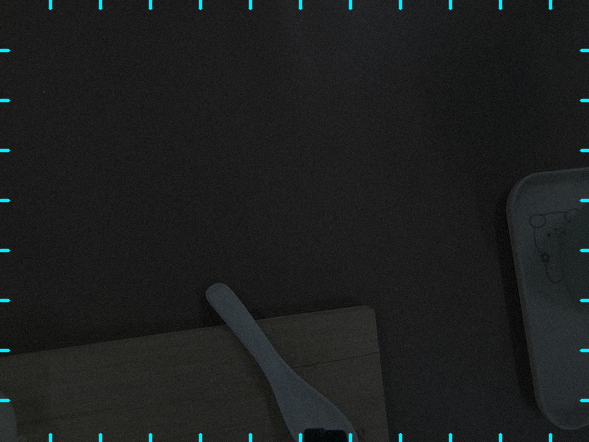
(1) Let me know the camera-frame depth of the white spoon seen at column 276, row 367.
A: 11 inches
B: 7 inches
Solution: A
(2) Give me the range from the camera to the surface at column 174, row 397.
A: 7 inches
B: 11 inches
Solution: B
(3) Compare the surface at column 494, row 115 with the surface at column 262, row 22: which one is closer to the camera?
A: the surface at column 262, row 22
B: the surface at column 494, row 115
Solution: A
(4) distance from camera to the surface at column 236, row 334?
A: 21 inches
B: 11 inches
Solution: B
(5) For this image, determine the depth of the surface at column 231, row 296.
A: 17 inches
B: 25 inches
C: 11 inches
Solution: C
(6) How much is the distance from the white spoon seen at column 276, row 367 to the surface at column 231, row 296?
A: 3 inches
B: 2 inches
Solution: B
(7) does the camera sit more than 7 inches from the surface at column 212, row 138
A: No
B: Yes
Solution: B
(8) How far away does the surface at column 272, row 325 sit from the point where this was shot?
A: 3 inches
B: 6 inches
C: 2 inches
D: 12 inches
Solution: D
